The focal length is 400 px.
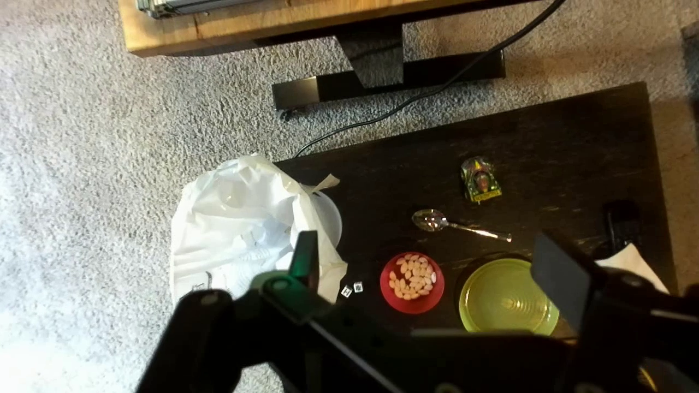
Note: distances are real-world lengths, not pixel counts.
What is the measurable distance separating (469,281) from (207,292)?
29.04 inches

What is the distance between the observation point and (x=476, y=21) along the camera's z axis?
1126mm

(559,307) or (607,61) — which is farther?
(607,61)

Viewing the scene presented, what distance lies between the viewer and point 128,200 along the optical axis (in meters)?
1.335

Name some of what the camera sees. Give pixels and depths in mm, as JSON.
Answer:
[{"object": "spoon", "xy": [437, 221], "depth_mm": 783}, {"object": "car", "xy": [480, 178], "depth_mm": 755}, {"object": "green plate", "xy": [507, 298], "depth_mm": 781}]

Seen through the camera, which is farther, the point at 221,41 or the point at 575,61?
the point at 575,61

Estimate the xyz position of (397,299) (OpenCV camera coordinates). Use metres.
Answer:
(0.092, 0.202, 0.802)

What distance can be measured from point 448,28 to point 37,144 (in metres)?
1.392

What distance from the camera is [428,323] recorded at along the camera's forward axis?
81.1cm

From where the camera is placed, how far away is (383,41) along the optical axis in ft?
2.305

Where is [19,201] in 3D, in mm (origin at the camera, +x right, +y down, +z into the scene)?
(-1148, 6, 1386)

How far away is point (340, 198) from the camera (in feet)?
2.667

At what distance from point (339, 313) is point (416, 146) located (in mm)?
709

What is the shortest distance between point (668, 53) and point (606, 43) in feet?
0.505

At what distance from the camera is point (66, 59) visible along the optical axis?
1.323 m

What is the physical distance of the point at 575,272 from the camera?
0.426ft

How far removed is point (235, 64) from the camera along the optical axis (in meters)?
1.250
